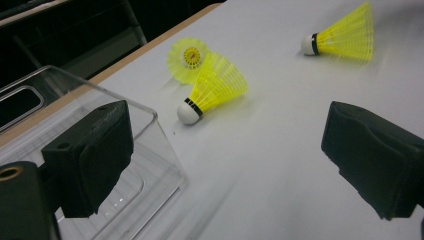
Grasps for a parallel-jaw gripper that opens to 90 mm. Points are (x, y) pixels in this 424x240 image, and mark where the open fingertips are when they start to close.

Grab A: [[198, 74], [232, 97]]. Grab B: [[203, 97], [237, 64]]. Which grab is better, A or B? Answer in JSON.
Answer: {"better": "A", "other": "slips"}

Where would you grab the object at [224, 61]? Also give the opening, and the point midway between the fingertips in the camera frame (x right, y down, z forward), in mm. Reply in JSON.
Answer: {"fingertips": [[194, 80], [252, 78]], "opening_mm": 73, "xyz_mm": [11, -49, 260]}

